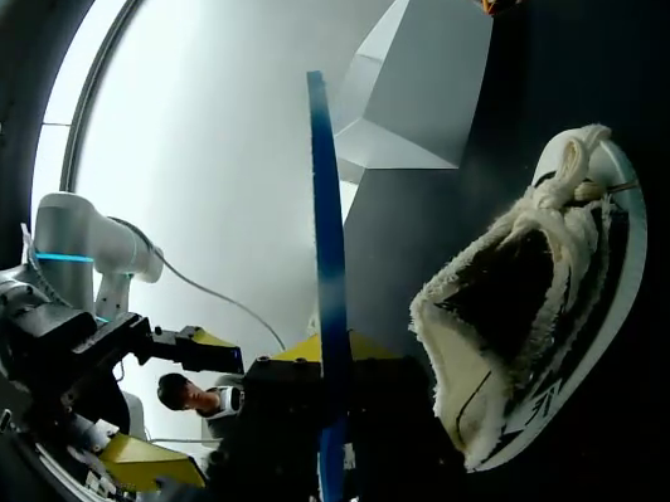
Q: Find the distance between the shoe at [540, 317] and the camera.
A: 0.08 meters
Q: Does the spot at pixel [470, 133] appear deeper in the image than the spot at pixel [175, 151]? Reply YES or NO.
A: NO
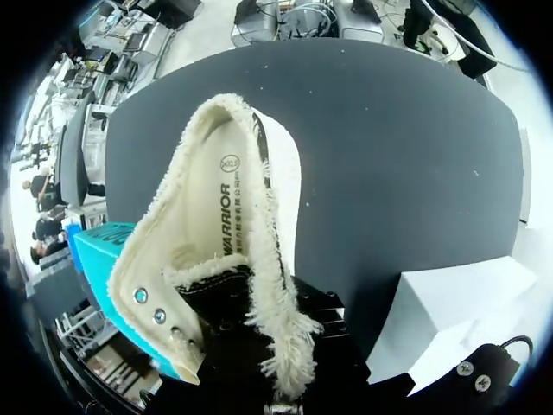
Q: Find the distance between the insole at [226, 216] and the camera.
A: 0.11 meters
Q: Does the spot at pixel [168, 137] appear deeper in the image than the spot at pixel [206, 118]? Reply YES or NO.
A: YES
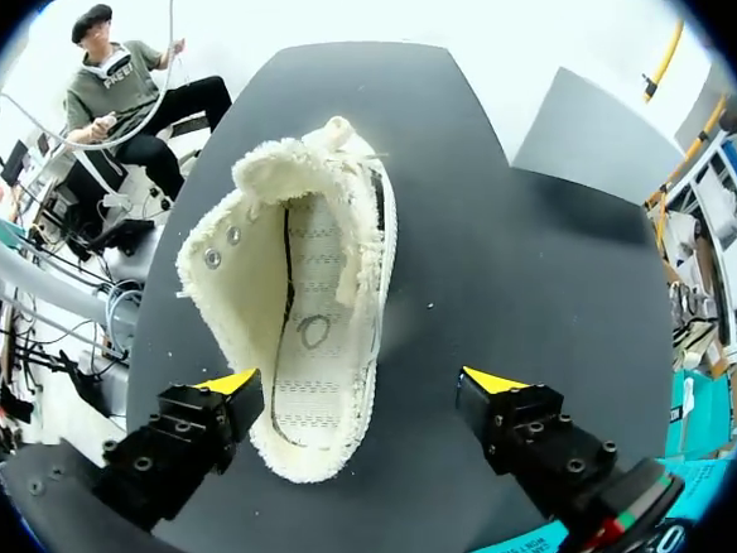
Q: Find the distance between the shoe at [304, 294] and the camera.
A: 0.19 meters
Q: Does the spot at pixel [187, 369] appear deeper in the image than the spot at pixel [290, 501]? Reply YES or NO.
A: YES
